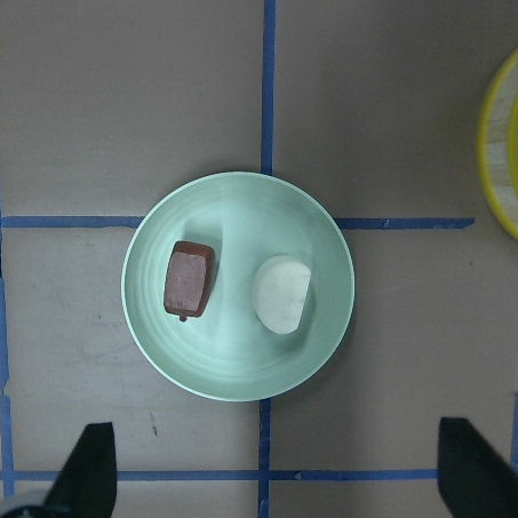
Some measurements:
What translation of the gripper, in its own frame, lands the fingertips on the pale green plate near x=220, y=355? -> 2.5 centimetres left, 7.7 centimetres down, 31.2 centimetres forward.
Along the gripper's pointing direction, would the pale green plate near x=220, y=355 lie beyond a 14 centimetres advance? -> Yes.
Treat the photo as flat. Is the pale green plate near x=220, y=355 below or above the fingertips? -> Above.
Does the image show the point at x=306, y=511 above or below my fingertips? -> Below.
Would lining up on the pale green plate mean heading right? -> No.
